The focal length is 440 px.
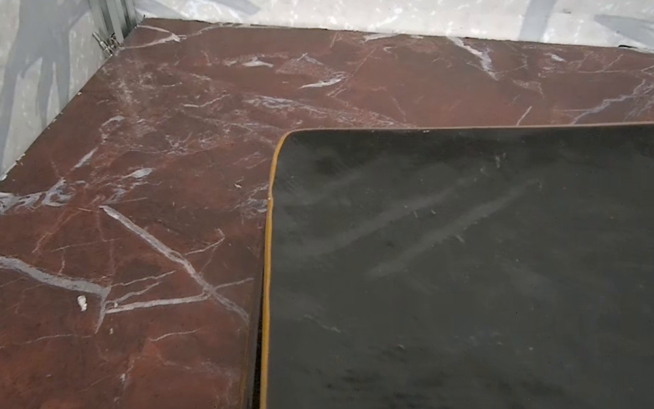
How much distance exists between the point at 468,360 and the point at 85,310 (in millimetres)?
165

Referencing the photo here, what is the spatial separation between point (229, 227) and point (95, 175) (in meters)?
0.099

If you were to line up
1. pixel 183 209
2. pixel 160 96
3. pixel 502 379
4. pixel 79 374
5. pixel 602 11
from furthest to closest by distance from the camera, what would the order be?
pixel 602 11 → pixel 160 96 → pixel 183 209 → pixel 79 374 → pixel 502 379

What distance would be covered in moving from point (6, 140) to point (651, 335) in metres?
0.407

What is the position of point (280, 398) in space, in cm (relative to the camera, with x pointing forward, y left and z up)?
(13.5, 1.5, -5.7)

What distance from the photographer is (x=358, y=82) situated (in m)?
0.342

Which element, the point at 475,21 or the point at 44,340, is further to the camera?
the point at 475,21

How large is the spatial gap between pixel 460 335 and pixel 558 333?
31 millimetres

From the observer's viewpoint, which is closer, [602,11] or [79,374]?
[79,374]

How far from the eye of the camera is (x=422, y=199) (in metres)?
0.198

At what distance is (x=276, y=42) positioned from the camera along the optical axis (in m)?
0.380

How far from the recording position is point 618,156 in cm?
22.3

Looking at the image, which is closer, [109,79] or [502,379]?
[502,379]

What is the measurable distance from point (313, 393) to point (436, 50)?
304 millimetres

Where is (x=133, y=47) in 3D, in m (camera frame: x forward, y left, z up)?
(0.364, 0.170, 0.128)

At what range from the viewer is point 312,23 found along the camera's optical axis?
1.443 feet

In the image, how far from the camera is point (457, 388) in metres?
0.144

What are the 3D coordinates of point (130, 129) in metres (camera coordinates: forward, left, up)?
(0.291, 0.139, 0.049)

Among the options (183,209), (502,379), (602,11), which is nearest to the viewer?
(502,379)

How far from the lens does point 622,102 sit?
13.22 inches

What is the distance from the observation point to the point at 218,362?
18.1cm

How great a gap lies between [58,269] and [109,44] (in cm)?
30.5

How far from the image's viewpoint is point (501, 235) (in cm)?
18.8
